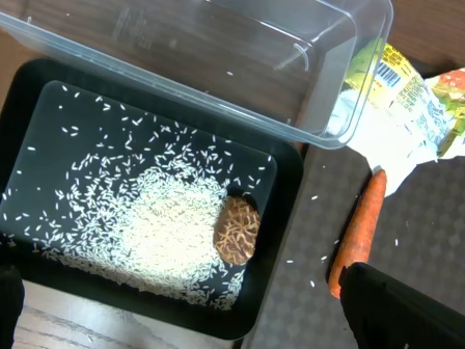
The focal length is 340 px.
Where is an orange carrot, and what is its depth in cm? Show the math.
Location: (359, 235)
Edges: (347, 229), (371, 238)
Size in the image = √((371 − 347)² + (238 − 229)²) = 26 px
Actual size ≈ 2.4 cm
Distance = focal length × actual size ÷ size in the image = 340 × 2.4 ÷ 26 = 31.4 cm
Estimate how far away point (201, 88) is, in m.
0.340
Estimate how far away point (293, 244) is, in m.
0.345
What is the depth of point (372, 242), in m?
0.352
